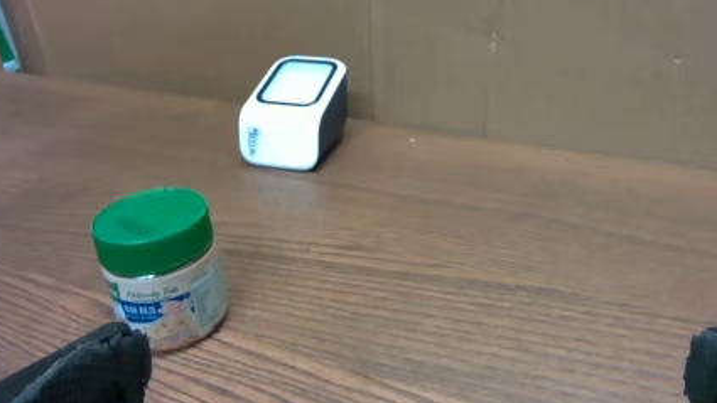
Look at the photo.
What would a ruler say the jar near <157, 253> is, lengthwise? [inches] Answer in a sentence. -> That's around 4 inches.
